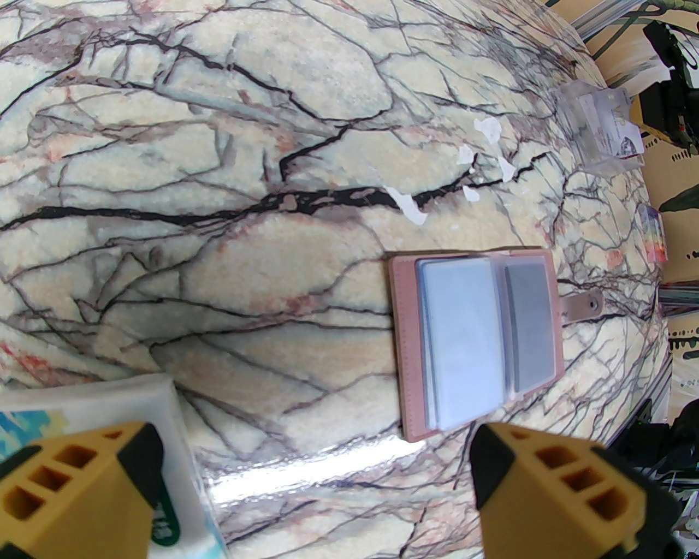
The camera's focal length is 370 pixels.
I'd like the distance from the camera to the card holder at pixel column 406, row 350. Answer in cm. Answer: 18.4 cm
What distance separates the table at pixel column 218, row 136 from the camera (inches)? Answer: 6.9 in
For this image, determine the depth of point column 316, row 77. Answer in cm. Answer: 20.1 cm
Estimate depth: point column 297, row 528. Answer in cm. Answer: 15.3 cm
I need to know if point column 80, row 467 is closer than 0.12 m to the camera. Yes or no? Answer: yes
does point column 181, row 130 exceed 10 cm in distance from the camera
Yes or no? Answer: yes
